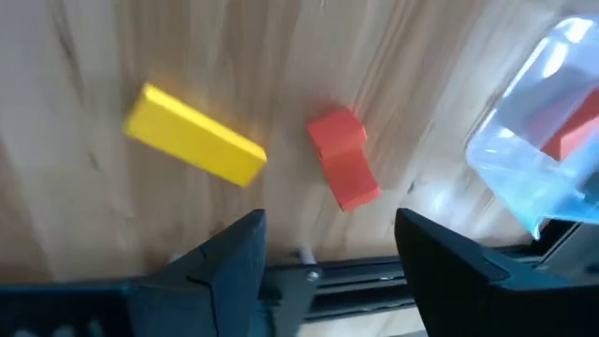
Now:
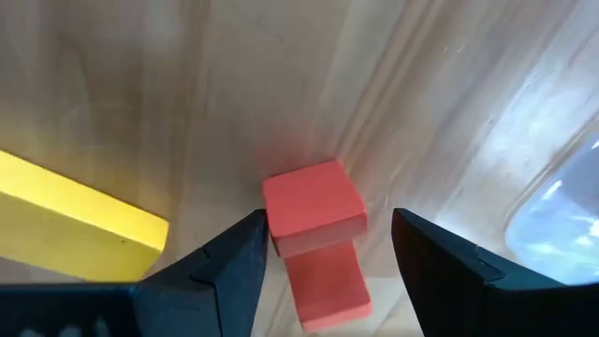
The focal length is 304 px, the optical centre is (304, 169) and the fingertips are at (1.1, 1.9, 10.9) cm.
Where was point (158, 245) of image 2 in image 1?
[264, 158]
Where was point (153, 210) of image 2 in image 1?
[257, 141]
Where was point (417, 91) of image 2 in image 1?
[399, 64]
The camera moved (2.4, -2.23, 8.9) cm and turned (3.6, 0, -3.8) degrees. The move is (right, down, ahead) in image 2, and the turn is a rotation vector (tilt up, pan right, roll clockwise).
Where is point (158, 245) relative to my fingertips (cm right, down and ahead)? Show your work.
Same point in image 1: (264, 158)
Lens distortion: small
Corrected for the turn = (264, 158) rotated by (-3.6, 0, 3.8) degrees = (264, 174)
Parallax in x = 264 - 158 = 106 px
Pixels from centre = 264 - 304 = -40 px
Depth = (focal length * move right - pixels from centre * move ahead) / parallax = (304 * 2.4 - (-40) * 8.9) / 106 = (729.6 - (-356)) / 106 = 1085.6 / 106 = 10.2 cm
Right of the camera = (x - centre x) * depth / focal length = (158 - 304) * 10.2 / 304 = -4.9 cm
Down from the camera = (y - centre y) * depth / focal length = (245 - 169) * 10.2 / 304 = 2.5 cm
From the fingertips = (right, down, depth) - fingertips = (-4.9, 2.5, 10.2) - (1.1, 1.9, 10.9) = (-6.0, 0.6, -0.7) cm
If I closed now, would that point be between the fingertips? no
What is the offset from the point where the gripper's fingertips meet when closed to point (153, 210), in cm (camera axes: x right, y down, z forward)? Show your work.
Same point in image 1: (257, 141)
Lens distortion: small
Corrected for the turn = (257, 141) rotated by (-3.6, 0, 3.8) degrees = (259, 157)
Parallax in x = 259 - 153 = 106 px
Pixels from centre = 259 - 304 = -45 px
Depth = (focal length * move right - pixels from centre * move ahead) / parallax = (304 * 2.4 - (-45) * 8.9) / 106 = (729.6 - (-400.5)) / 106 = 1130.1 / 106 = 10.7 cm
Right of the camera = (x - centre x) * depth / focal length = (153 - 304) * 10.7 / 304 = -5.3 cm
Down from the camera = (y - centre y) * depth / focal length = (210 - 169) * 10.7 / 304 = 1.4 cm
From the fingertips = (right, down, depth) - fingertips = (-5.3, 1.4, 10.7) - (1.1, 1.9, 10.9) = (-6.4, -0.5, -0.2) cm
If I closed now, would that point be between the fingertips? no
